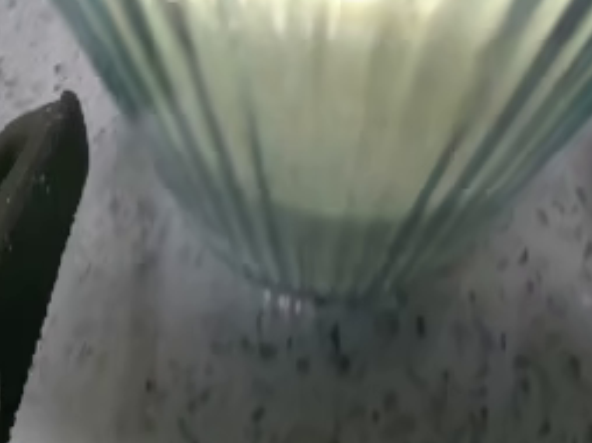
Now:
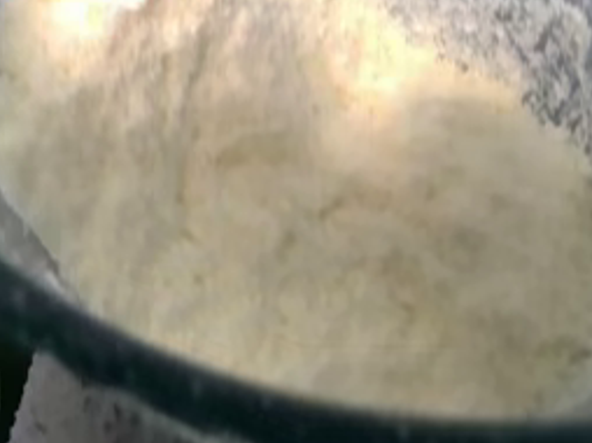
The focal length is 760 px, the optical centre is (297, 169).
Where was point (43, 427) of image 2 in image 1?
[81, 247]
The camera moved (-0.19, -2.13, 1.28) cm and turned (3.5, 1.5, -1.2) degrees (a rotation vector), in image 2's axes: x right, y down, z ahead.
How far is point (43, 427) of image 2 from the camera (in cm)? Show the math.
Same point in image 1: (81, 247)
Lens distortion: small
With the camera's turn undone = (81, 247) rotated by (-3.5, -1.5, 1.2) degrees = (55, 290)
Parallax in y = 290 − 427 = -137 px
Pixels from centre = 290 − 169 = 121 px
Depth = (focal length × move down − pixels from centre × move ahead) / parallax = (760 × (-2.13) − 121 × 1.28) / (-137) = (-1618.8 − 154.88) / (-137) = -1773.68 / (-137) = 12.9 cm
